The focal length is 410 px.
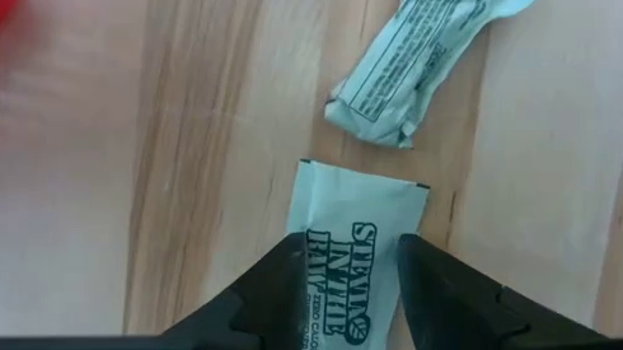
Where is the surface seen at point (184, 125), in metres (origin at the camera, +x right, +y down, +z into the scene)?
(-0.031, -0.012, 0.101)

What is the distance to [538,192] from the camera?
0.356 ft

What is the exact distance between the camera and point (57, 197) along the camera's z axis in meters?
0.101

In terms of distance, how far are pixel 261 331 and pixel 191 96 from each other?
6.2 cm

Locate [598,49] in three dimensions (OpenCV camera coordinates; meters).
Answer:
(0.074, -0.032, 0.105)

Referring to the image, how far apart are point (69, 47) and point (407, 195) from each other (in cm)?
8.9

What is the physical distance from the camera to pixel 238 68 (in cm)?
10.0

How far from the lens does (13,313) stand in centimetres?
10.4

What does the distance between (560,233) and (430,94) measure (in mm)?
54

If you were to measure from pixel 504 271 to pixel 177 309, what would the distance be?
88mm

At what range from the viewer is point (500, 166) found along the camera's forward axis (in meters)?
0.107

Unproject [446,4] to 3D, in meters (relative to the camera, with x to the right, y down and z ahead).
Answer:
(0.031, -0.039, 0.095)

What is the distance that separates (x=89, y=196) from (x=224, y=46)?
0.050 metres

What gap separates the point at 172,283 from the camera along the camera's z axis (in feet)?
0.346

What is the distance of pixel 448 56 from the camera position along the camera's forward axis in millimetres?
97

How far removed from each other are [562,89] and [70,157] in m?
0.125

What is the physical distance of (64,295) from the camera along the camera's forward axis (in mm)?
104

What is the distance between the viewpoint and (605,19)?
4.09 inches
